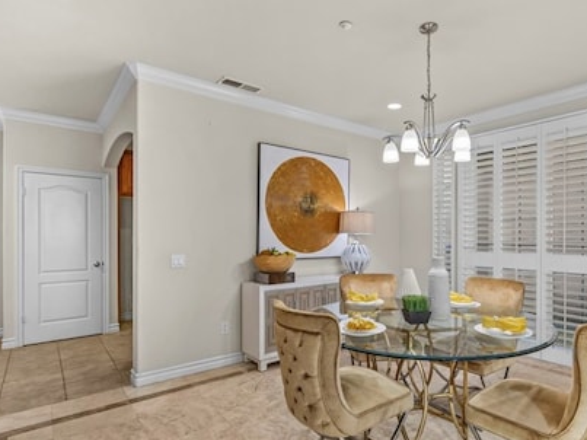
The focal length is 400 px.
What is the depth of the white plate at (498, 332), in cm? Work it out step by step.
Edges: (473, 329), (532, 335)
True size ≈ 29.7 cm
Size in pixels = √((532 − 473)² + (335 − 329)²) = 59 px
Distance = focal length × true size / size in pixels = 400 × 29.7 / 59 = 201.4 cm
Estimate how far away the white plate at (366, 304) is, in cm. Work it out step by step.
Edges: (345, 305), (384, 303)
True size ≈ 25.7 cm
Size in pixels = √((384 − 345)² + (305 − 303)²) = 39 px
Distance = focal length × true size / size in pixels = 400 × 25.7 / 39 = 263.6 cm
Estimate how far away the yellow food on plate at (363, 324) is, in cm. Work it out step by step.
Edges: (346, 323), (376, 325)
True size ≈ 15.5 cm
Size in pixels = √((376 − 346)² + (325 − 323)²) = 30 px
Distance = focal length × true size / size in pixels = 400 × 15.5 / 30 = 206.7 cm
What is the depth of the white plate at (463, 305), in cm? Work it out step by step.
Edges: (450, 304), (480, 304)
True size ≈ 20.2 cm
Size in pixels = 480 − 450 = 30 px
Distance = focal length × true size / size in pixels = 400 × 20.2 / 30 = 269.3 cm
